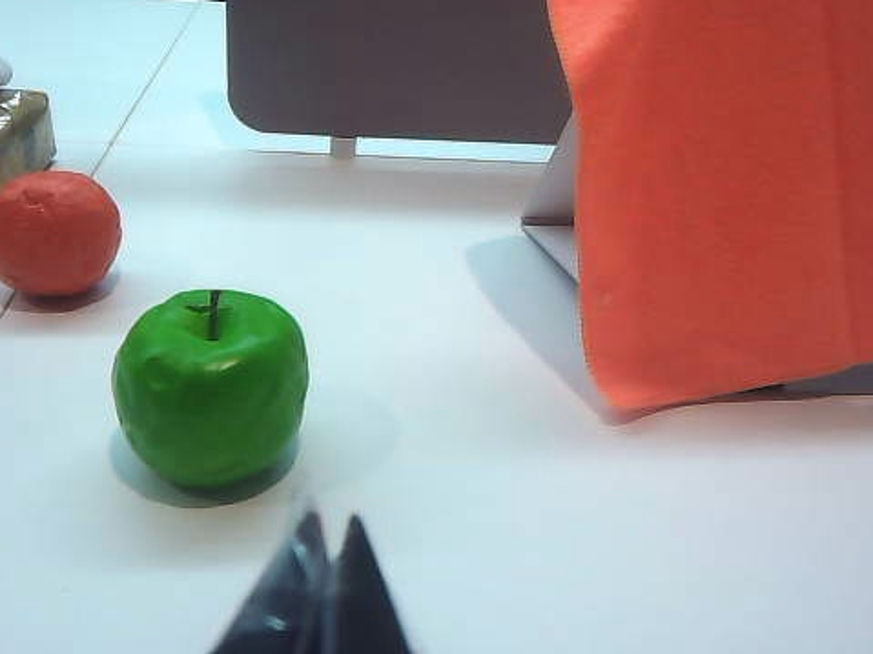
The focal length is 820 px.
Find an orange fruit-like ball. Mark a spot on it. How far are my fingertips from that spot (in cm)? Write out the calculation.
Where the fingertips would meet: pixel (328, 550), depth: about 9.5 cm
Orange fruit-like ball: pixel (50, 234), depth: about 44.3 cm
Ahead = object depth - fingertip depth = 44.3 - 9.5 = 34.8 cm
Right of the fingertips: about -18.2 cm
Down from the fingertips: about -3.0 cm
Distance = sqrt(ahead^2 + right^2 + down^2) = sqrt(34.8^2 + (-18.2)^2 + (-3.0)^2) = 39.4 cm
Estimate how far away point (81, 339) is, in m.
0.446
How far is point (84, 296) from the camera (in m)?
0.487
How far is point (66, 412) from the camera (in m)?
0.390
